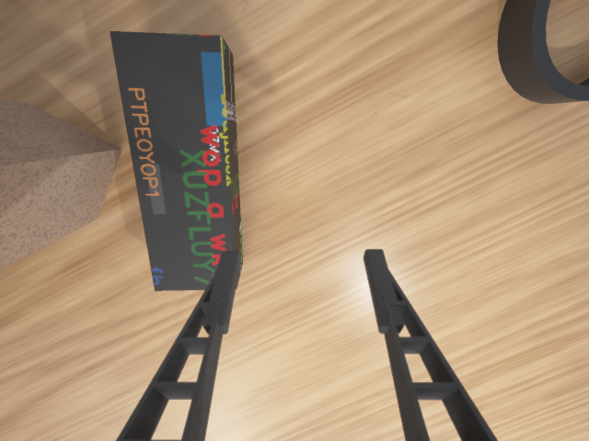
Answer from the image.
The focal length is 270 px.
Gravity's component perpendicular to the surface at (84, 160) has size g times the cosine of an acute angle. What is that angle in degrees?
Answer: 90
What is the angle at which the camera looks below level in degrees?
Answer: 71
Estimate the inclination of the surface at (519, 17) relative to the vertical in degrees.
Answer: 0
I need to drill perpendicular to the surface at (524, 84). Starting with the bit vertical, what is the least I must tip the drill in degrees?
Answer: 90
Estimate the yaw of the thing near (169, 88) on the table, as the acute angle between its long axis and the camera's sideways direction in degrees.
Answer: 89
